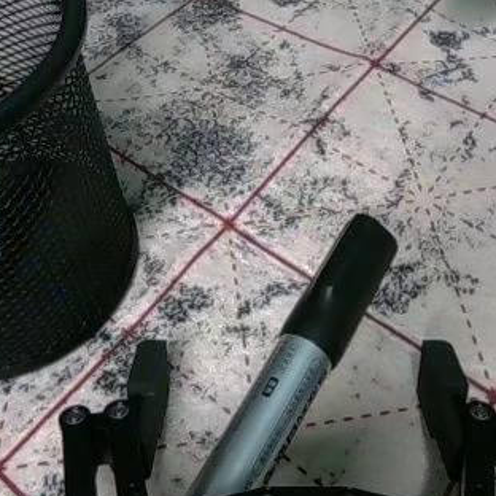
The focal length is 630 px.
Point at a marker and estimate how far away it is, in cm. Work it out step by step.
Position in the image: (320, 328)
Edge pixels: (272, 354), (322, 383)
Apparent size = √((322 - 272)² + (383 - 354)²) = 58 px
Physical size ≈ 1.6 cm
Distance from the camera = focal length · physical size / apparent size = 630 · 1.6 / 58 = 17.4 cm
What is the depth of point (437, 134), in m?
0.25
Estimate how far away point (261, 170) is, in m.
0.24
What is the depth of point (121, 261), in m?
0.20
